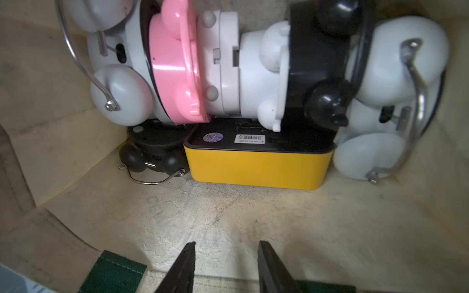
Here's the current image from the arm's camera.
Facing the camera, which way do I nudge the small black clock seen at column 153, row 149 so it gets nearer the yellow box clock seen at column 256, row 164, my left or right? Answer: left
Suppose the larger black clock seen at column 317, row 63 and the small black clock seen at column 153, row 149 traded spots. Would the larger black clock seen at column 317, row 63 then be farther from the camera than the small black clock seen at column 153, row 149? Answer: yes
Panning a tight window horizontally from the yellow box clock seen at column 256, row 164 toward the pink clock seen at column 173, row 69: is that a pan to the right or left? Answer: left
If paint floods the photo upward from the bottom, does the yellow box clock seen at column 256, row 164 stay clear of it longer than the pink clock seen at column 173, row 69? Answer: no
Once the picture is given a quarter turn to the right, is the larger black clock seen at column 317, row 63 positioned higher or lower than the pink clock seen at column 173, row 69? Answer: lower
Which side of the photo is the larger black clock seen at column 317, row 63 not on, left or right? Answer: left
